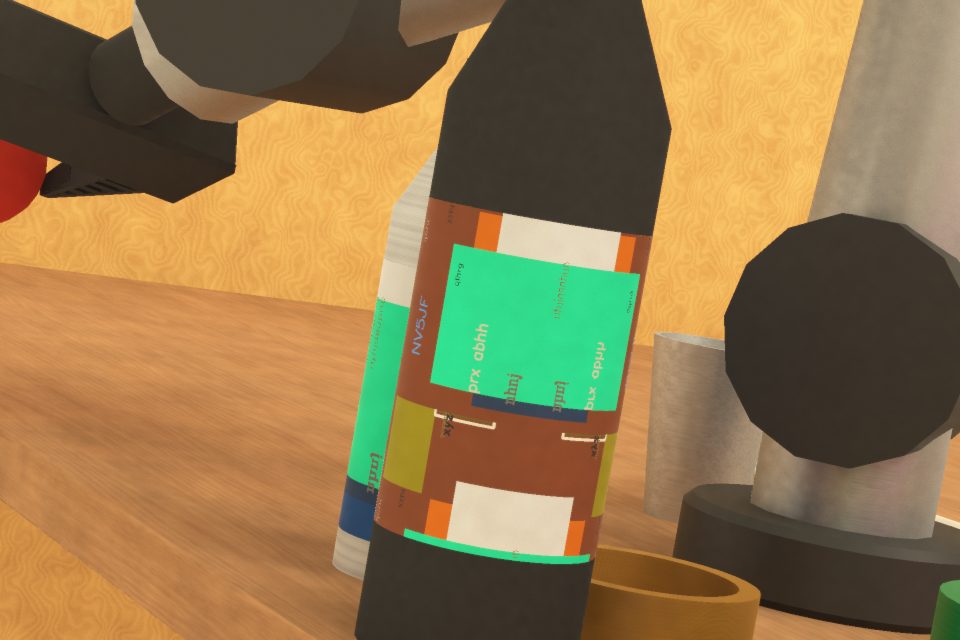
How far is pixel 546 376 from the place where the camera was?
78.5 cm

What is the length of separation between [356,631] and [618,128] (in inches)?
7.53

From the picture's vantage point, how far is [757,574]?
1.010 meters

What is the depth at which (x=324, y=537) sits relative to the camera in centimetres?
99.6

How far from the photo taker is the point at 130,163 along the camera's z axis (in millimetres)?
1162

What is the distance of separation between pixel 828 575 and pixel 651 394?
234 millimetres

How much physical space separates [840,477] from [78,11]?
1.098m

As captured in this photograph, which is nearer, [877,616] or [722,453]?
[877,616]

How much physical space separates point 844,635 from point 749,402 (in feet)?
0.348

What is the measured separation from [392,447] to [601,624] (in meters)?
0.110

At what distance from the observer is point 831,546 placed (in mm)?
998

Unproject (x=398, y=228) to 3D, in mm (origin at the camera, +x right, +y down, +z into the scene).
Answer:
(-31, -35, 921)

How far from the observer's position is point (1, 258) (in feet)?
6.446

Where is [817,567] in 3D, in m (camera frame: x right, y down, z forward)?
(0.138, 0.101, 0.999)

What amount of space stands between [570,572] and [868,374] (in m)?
0.246

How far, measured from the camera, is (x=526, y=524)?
789mm

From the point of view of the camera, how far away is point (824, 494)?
102.7cm

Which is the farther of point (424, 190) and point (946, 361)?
point (946, 361)

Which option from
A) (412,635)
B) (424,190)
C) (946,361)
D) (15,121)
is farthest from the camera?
(15,121)

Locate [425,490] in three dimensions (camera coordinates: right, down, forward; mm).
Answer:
(-18, 55, 794)

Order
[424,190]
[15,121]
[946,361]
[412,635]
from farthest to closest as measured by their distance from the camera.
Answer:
[15,121] > [946,361] > [424,190] > [412,635]

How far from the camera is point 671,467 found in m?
1.199
